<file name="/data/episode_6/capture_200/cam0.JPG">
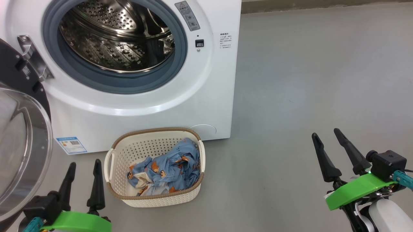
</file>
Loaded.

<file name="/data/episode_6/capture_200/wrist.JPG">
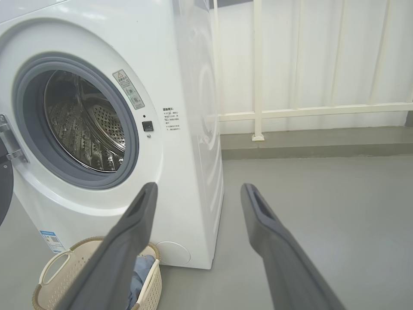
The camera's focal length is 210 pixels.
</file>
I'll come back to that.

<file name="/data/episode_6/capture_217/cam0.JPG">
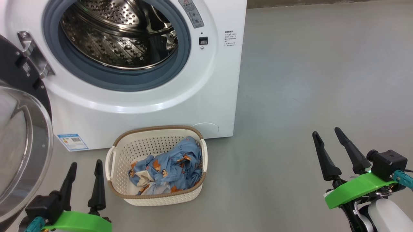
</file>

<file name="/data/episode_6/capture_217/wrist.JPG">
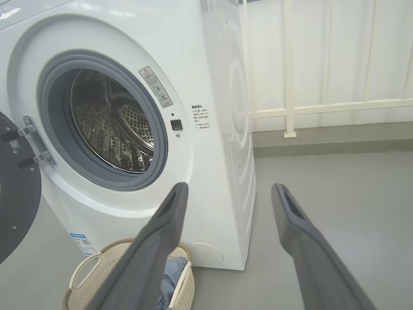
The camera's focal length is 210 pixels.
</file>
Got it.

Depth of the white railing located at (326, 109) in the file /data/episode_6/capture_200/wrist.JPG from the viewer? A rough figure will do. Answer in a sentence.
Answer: The distance from the camera to the white railing located at (326, 109) in the file /data/episode_6/capture_200/wrist.JPG is 1.12 m.
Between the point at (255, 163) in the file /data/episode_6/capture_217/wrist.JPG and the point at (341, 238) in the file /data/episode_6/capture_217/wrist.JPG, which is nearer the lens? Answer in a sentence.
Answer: Of the two, the point at (341, 238) in the file /data/episode_6/capture_217/wrist.JPG and the point at (255, 163) in the file /data/episode_6/capture_217/wrist.JPG, the one nearest the camera is the point at (341, 238) in the file /data/episode_6/capture_217/wrist.JPG.
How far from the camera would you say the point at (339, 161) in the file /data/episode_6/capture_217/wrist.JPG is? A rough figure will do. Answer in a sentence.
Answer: Looking through the camera, the point at (339, 161) in the file /data/episode_6/capture_217/wrist.JPG is about 0.96 m away.
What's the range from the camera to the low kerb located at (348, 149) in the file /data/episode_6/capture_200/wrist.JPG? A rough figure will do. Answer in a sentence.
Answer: The estimated depth of the low kerb located at (348, 149) in the file /data/episode_6/capture_200/wrist.JPG from the camera is 1.08 m.
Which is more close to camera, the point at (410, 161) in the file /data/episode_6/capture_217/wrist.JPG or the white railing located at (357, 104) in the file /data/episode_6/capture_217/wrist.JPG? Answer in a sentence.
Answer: Between the point at (410, 161) in the file /data/episode_6/capture_217/wrist.JPG and the white railing located at (357, 104) in the file /data/episode_6/capture_217/wrist.JPG, the one that comes first in depth is the point at (410, 161) in the file /data/episode_6/capture_217/wrist.JPG.
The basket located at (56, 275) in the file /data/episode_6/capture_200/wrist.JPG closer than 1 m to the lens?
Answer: yes
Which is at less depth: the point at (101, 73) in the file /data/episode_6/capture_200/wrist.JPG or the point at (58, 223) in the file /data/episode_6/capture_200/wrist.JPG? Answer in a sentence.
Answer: Of the point at (58, 223) in the file /data/episode_6/capture_200/wrist.JPG and the point at (101, 73) in the file /data/episode_6/capture_200/wrist.JPG, the one nearer the lens is the point at (101, 73) in the file /data/episode_6/capture_200/wrist.JPG.
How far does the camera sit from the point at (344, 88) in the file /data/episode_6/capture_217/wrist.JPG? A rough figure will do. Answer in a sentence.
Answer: The point at (344, 88) in the file /data/episode_6/capture_217/wrist.JPG has a depth from the camera of 1.02 m.
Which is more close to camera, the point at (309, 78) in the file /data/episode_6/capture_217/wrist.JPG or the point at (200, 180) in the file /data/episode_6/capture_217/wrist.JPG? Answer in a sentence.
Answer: Between the point at (309, 78) in the file /data/episode_6/capture_217/wrist.JPG and the point at (200, 180) in the file /data/episode_6/capture_217/wrist.JPG, the one closer to the camera is the point at (200, 180) in the file /data/episode_6/capture_217/wrist.JPG.
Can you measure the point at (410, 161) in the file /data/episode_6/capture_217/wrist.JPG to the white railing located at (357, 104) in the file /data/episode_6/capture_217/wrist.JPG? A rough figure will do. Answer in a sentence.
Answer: Measured in 3D, the distance from the point at (410, 161) in the file /data/episode_6/capture_217/wrist.JPG to the white railing located at (357, 104) in the file /data/episode_6/capture_217/wrist.JPG is 0.36 m.
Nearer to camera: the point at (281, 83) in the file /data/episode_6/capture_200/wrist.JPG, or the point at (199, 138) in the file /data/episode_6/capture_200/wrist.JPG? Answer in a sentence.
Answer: Of the point at (281, 83) in the file /data/episode_6/capture_200/wrist.JPG and the point at (199, 138) in the file /data/episode_6/capture_200/wrist.JPG, nearest the camera position is the point at (199, 138) in the file /data/episode_6/capture_200/wrist.JPG.
